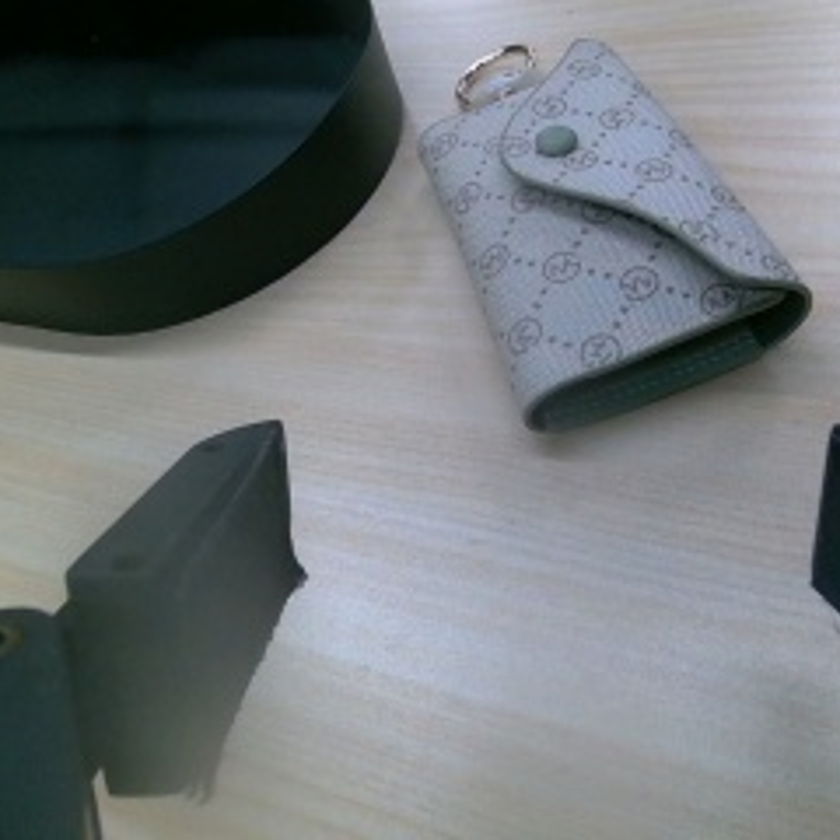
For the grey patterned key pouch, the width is 2.4 inches.
